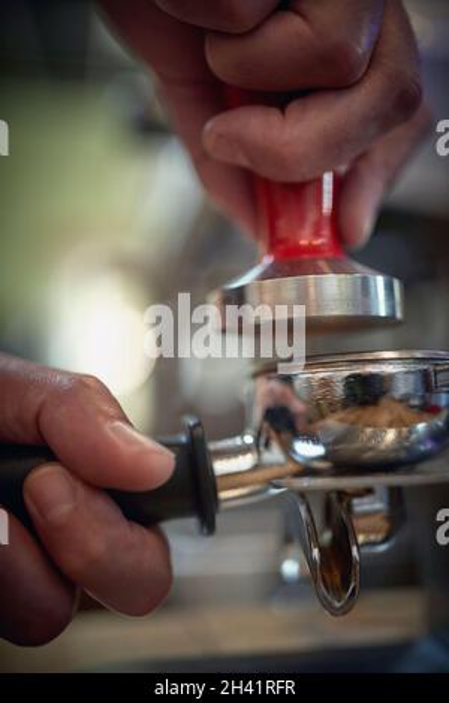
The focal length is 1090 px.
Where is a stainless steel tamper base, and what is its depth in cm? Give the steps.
Location: (319, 293)
Edges: (213, 293), (401, 299)
Span in pixels = sqrt((401 - 213)^2 + (299 - 293)^2) = 188 px
True span: about 5.6 cm
Depth = focal length * true span / span in pixels = 1090 * 5.6 / 188 = 32.5 cm
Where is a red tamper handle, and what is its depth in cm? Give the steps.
Location: (294, 210)
Edges: (232, 87), (319, 258)
Span in pixels = sqrt((319 - 232)^2 + (258 - 87)^2) = 192 px
True span: about 6.4 cm
Depth = focal length * true span / span in pixels = 1090 * 6.4 / 192 = 36.3 cm
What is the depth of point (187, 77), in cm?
38.6
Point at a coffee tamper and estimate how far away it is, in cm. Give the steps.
Location: (310, 259)
Edges: (229, 88), (358, 328)
Span in pixels = sqrt((358 - 229)^2 + (328 - 88)^2) = 272 px
True span: about 8.5 cm
Depth = focal length * true span / span in pixels = 1090 * 8.5 / 272 = 34.1 cm
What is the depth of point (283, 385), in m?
0.317
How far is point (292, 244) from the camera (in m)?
0.361
